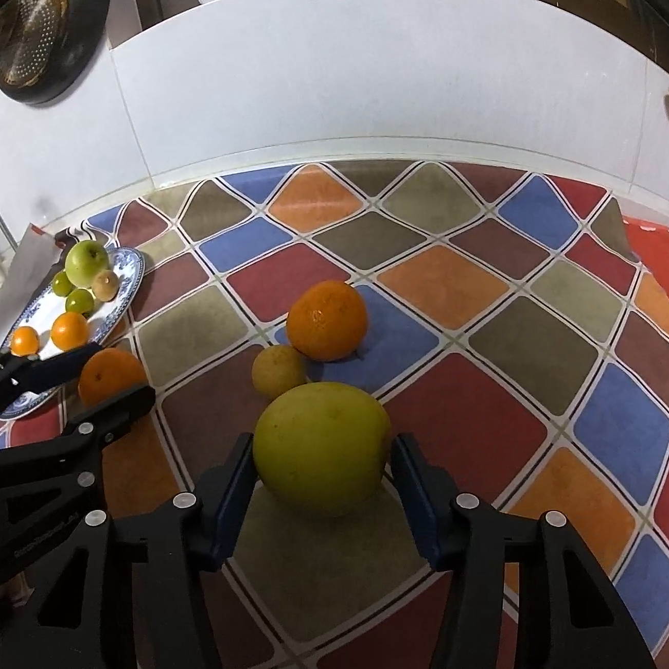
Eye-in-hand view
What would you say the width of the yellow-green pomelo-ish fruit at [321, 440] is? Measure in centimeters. Best guess: 4.4 centimeters.
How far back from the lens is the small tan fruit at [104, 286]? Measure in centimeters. 22.2 centimeters, roughly.
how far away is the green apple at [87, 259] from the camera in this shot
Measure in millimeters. Depth: 235 millimeters.
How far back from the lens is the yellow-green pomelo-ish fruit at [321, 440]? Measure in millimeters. The depth is 92 millimeters.
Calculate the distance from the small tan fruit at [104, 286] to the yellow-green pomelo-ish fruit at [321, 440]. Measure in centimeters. Roughly 24.4 centimeters in a straight line.
